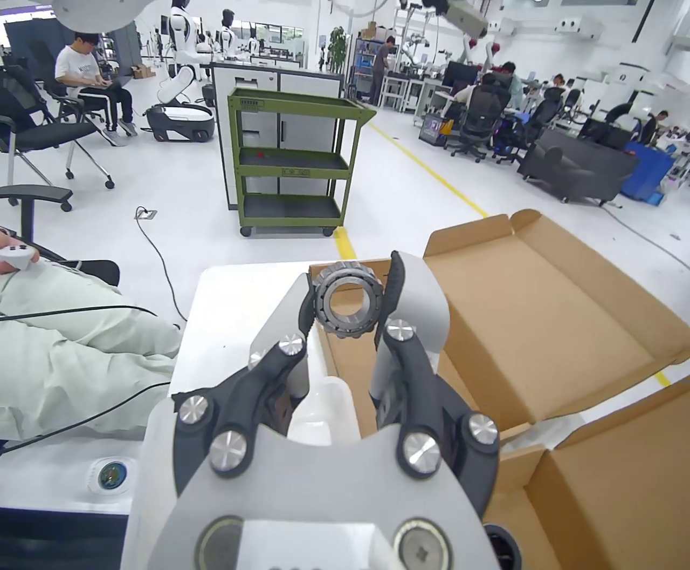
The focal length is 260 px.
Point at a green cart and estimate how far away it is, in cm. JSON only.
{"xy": [260, 210], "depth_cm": 157.2}
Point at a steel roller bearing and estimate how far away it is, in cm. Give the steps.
Location: (341, 273)
Edges: (348, 261), (348, 337)
Apparent span = 337 - 261 = 76 px
Real span ≈ 3.5 cm
Depth = focal length × real span / apparent span = 260 × 3.5 / 76 = 12.0 cm
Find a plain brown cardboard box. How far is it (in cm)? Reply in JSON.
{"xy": [552, 331], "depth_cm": 35.2}
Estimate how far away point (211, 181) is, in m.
2.12
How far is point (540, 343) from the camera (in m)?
0.34
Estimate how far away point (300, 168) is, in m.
1.38
